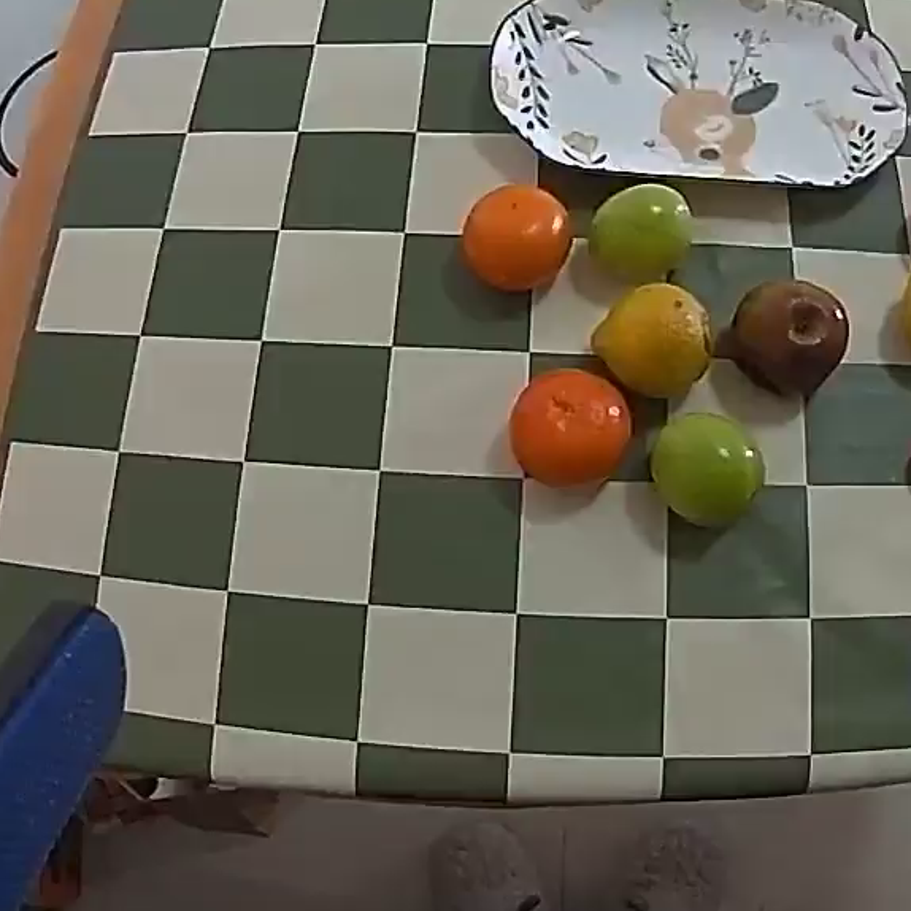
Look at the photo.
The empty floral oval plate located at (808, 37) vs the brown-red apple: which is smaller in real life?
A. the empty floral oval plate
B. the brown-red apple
B
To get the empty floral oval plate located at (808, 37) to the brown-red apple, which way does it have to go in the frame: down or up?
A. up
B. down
B
